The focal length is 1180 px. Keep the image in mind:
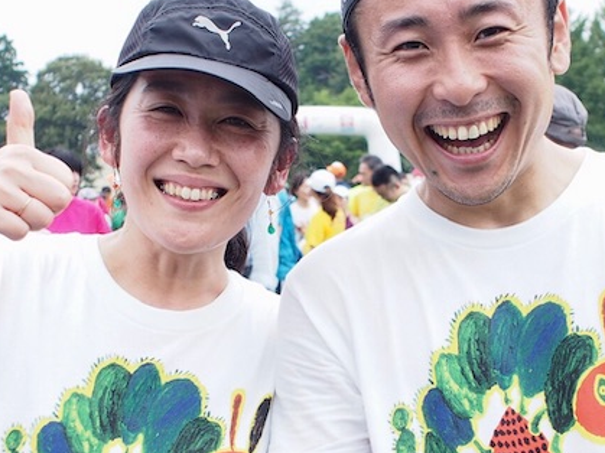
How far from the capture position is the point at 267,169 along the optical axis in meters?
1.91

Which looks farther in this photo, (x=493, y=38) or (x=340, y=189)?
(x=340, y=189)

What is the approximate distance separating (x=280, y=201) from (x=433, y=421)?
25.1 feet

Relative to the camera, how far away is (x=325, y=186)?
1195 centimetres

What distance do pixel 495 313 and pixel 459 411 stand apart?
0.15 meters

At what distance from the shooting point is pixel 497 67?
171 centimetres

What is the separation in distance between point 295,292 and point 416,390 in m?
0.26

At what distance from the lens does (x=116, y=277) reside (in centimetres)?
185

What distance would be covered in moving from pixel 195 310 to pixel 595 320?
61cm

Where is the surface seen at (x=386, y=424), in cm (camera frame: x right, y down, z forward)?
(12, 29, 170)

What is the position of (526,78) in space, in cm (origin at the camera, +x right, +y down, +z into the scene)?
(32, -21, 172)

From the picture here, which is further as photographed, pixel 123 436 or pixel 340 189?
pixel 340 189

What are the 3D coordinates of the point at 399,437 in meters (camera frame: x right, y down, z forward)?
(0.14, 0.31, 1.69)

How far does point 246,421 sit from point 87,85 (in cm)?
7420

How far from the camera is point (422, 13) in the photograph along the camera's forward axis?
1711mm

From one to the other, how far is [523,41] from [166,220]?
590mm

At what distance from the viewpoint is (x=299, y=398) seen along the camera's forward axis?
1.76 m

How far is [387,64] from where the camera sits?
5.71ft

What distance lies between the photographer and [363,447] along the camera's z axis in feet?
5.66

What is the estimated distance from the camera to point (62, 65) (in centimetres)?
7411
